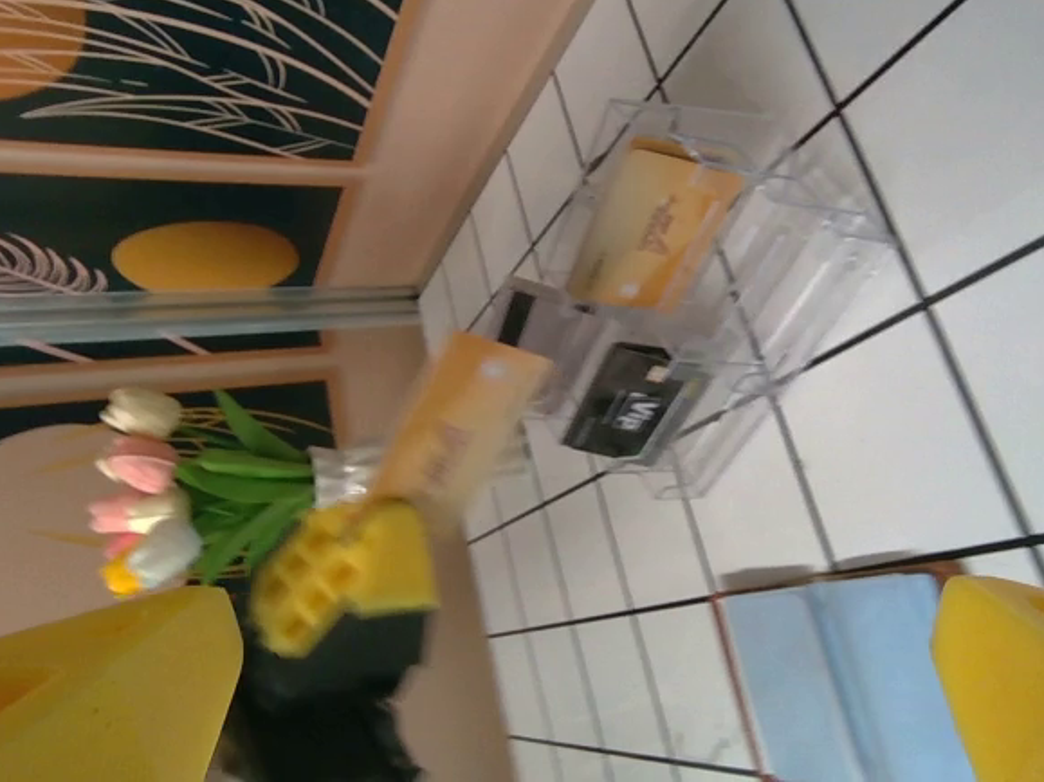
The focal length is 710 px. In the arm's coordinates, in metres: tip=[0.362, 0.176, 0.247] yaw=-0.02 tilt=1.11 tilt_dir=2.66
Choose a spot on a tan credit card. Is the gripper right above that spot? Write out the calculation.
Tan credit card: pixel (659, 218)
Spot straight below the gripper: right of the image
Gap right in the image ≈ -0.193 m
Gap up in the image ≈ 0.084 m
Image right, in the arm's axes = (cos(yaw), sin(yaw)) = (cos(-0.02), sin(-0.02)) = (1.000, -0.020)
Image up, in the arm's axes = (-sin(yaw), cos(yaw)) = (0.020, 1.000)
Move = gap right * image right + gap up * image up = -0.193 * (1.000, -0.020) + 0.084 * (0.020, 1.000) = (-0.191, 0.088) m
Target = tip + move = (0.362, 0.176) + (-0.191, 0.088) = (0.171, 0.264) m
Distance to move = sqrt((-0.191)^2 + 0.088^2) = 0.210 m
Lined up (within 0.02 m)? 0.210 >= 0.02, so no
